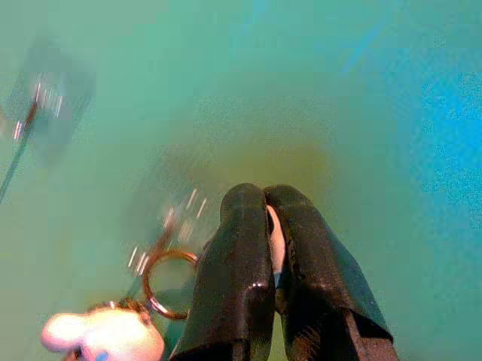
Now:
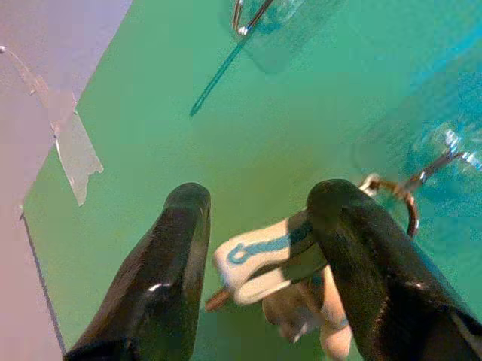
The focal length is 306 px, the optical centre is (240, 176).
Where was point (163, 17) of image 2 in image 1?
out of view
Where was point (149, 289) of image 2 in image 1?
on the gripper
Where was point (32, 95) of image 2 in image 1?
out of view
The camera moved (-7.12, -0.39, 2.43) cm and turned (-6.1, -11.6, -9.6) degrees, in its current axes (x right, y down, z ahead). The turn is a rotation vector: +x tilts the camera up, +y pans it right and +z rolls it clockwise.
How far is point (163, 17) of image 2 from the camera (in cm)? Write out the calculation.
Match in image 1: out of view, so can't triangulate
Estimated depth ≈ 17.9 cm
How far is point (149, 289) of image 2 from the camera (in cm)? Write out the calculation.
Match in image 1: it moves with the camera, so can't triangulate
Estimated depth ≈ 5.8 cm
